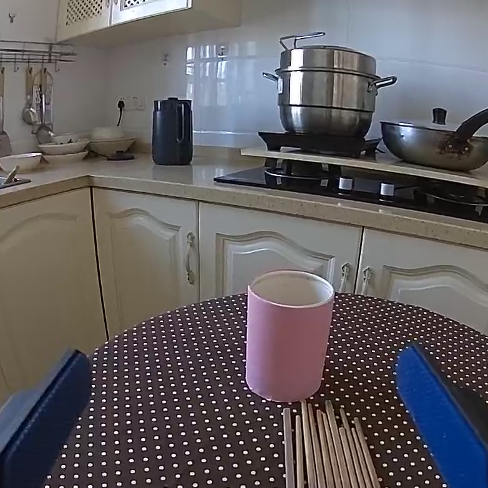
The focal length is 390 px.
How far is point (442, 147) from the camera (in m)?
0.776
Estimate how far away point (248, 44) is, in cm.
135.0
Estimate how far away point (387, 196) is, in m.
0.865
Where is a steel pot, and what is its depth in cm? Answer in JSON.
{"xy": [428, 145], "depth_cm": 79.8}
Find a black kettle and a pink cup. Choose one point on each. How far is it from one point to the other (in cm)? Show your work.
Black kettle: pixel (171, 114), depth ≈ 122.2 cm
Pink cup: pixel (293, 362), depth ≈ 34.3 cm
Offset in the image plane ≈ 61.2 cm
Depth offset = 122.2 - 34.3 = 87.9 cm
Straight-line distance = sqrt(offset in the image plane^2 + depth offset^2) = sqrt(61.2^2 + 87.9^2) = 107.1 cm
